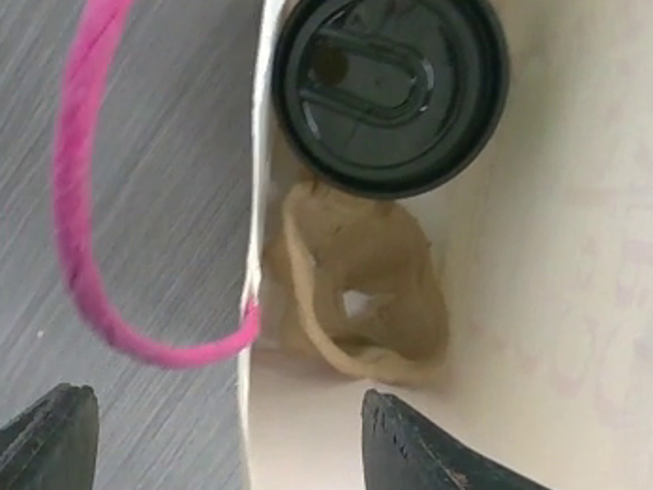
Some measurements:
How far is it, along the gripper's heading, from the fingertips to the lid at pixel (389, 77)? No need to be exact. about 16cm
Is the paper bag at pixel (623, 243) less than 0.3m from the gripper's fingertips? yes
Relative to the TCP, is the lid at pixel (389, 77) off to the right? yes
